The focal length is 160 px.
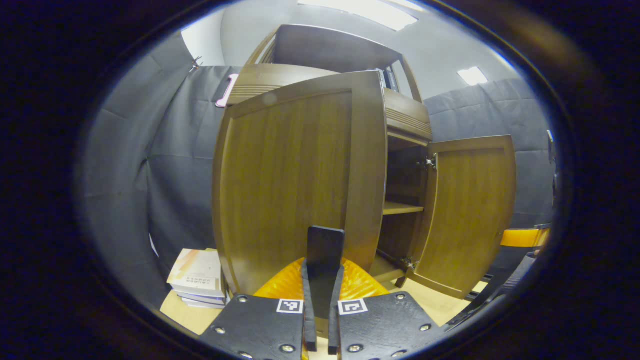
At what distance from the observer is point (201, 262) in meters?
0.38

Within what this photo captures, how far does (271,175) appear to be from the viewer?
7.07 inches

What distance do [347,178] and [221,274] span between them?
53.0 centimetres

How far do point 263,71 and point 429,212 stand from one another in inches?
24.56

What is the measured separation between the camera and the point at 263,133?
0.629 ft

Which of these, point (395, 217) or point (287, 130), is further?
point (395, 217)

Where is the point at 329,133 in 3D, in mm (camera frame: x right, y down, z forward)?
(11, -55, 151)

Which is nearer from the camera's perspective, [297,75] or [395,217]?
[297,75]

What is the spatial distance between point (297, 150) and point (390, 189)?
555mm

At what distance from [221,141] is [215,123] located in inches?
27.86

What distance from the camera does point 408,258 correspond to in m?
0.43

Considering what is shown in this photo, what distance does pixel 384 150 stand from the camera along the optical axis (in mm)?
127

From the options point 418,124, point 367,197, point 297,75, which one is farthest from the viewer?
point 418,124

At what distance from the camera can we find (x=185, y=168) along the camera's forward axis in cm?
63.2

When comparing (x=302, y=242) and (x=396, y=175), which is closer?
(x=302, y=242)

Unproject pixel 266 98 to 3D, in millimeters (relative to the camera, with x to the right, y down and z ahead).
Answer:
(-76, -138, 192)

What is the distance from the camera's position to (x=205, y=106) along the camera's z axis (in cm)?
68.4

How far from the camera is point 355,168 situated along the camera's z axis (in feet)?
0.46

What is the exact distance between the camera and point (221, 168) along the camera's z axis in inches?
9.62

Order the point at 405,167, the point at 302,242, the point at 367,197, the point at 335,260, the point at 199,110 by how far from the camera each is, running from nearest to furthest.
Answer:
the point at 335,260
the point at 367,197
the point at 302,242
the point at 405,167
the point at 199,110

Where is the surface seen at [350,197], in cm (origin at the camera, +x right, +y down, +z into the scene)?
(2.8, 1.5, 14.1)

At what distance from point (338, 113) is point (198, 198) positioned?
0.85 meters

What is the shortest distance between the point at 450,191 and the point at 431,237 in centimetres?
16.1
